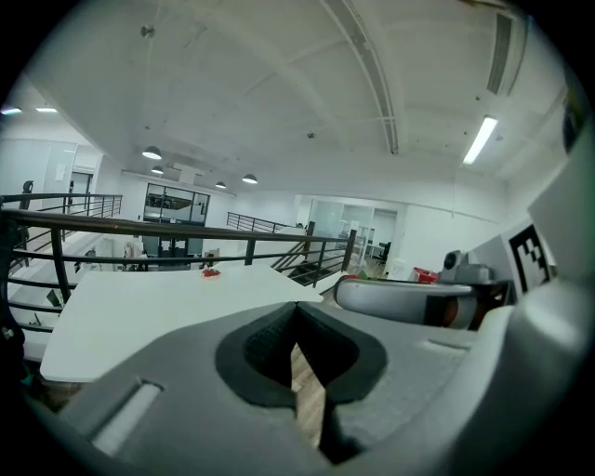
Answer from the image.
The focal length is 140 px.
range to the point at [240, 206] (m) ... 7.3
farther from camera (the point at [240, 306] vs the point at [264, 252]) ... point at [264, 252]
the point at [240, 206] ↔ the point at [370, 158] distance (m) ... 6.5
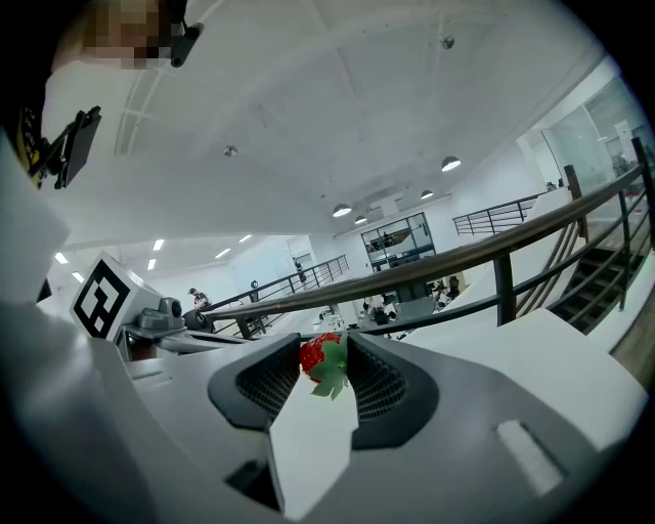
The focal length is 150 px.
range to the point at [315, 138] (m) ... 2.7
farther from camera (the point at [206, 320] vs the point at [216, 151]) ... point at [216, 151]
the point at [206, 320] ↔ the point at [216, 151] distance (m) ... 2.7
